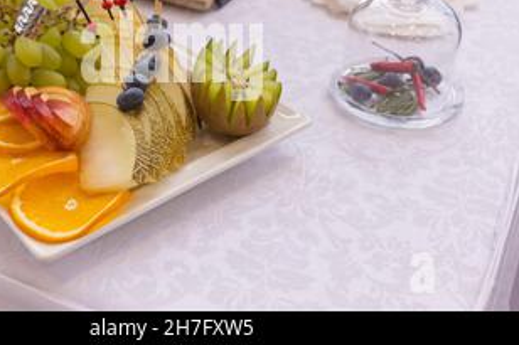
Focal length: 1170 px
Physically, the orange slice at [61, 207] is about 77 mm in length.
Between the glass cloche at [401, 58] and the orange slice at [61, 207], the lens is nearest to the orange slice.
